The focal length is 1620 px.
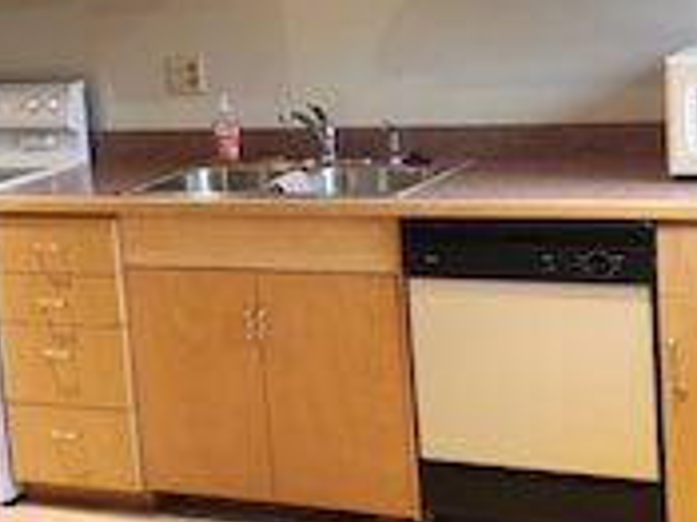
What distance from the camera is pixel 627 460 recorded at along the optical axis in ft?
11.4

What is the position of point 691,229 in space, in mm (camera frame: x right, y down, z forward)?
(667, -64, 3281)

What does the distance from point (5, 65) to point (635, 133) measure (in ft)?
5.88

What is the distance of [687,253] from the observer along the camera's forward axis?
3295mm

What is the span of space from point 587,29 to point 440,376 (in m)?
0.94

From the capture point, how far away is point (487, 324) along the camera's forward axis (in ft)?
11.5

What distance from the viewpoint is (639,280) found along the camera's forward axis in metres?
3.34

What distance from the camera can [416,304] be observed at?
11.7ft

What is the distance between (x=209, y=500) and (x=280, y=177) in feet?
2.75

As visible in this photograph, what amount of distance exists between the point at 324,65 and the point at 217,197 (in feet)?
2.11

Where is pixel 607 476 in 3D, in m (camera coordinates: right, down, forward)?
(0.54, 0.45, 3.51)

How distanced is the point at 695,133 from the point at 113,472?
160 centimetres

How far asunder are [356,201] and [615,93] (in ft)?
2.52

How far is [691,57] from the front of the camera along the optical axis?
343cm

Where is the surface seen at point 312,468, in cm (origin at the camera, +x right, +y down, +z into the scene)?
(-9, 48, 378)

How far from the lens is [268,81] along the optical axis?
14.0 ft

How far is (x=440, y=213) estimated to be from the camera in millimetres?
3469

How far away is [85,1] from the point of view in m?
4.41
